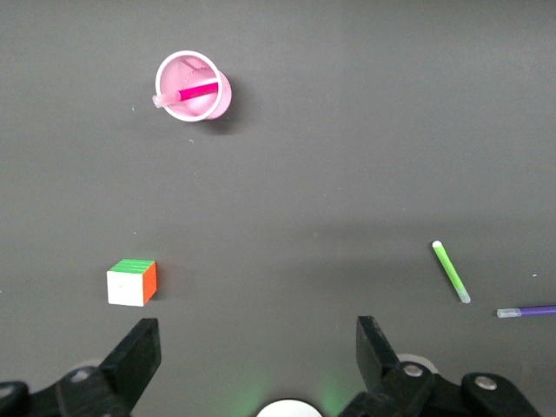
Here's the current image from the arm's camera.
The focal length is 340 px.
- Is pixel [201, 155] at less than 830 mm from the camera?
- yes
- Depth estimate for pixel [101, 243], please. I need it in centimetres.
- approx. 61.3 cm
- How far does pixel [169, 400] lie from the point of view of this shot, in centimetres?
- approx. 69.1 cm
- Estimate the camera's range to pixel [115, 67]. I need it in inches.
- approx. 21.3 in
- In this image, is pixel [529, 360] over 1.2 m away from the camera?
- no
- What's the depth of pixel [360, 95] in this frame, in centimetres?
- approx. 53.9 cm
